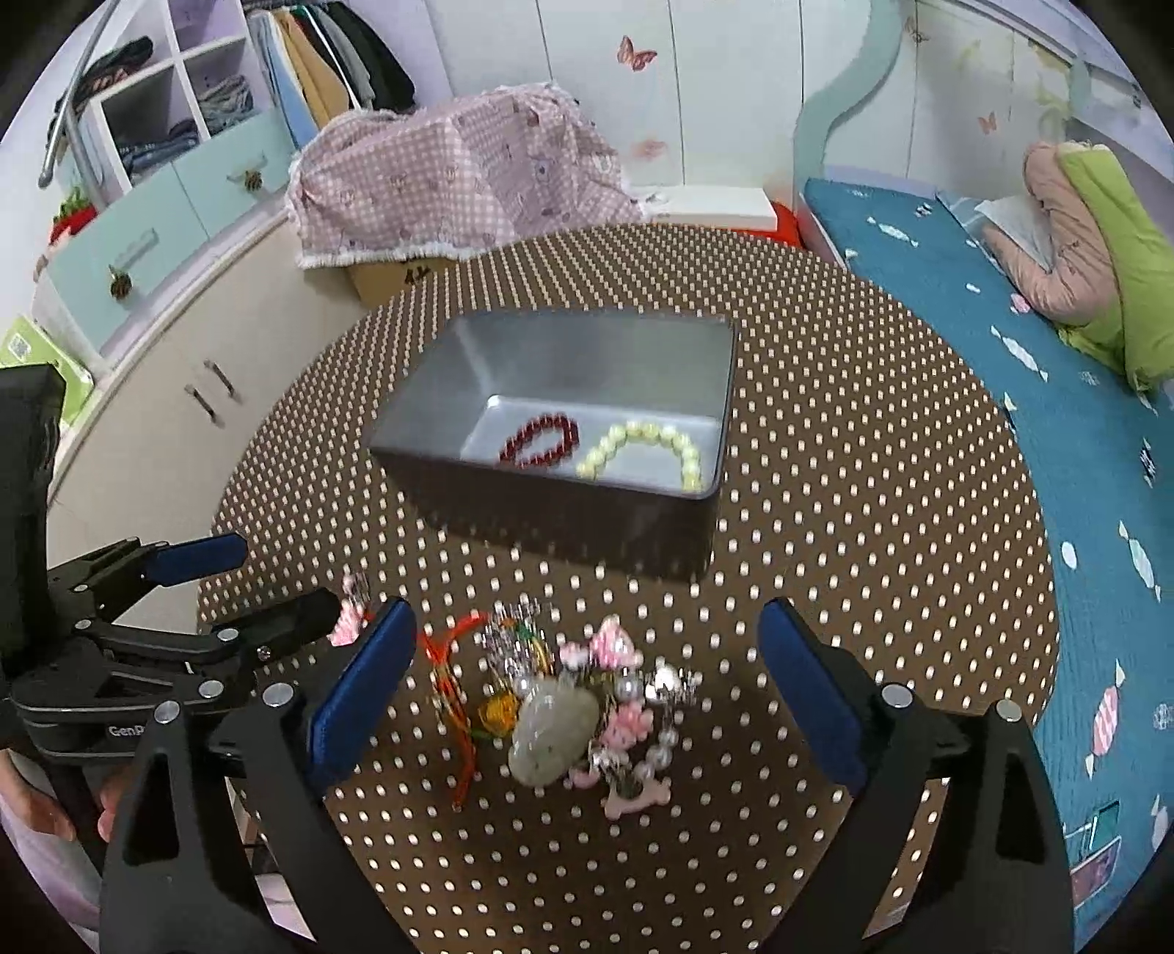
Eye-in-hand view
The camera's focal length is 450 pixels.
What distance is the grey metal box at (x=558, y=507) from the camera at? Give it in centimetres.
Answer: About 16.5 cm
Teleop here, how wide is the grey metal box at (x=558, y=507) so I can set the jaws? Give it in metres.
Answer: About 0.116 m
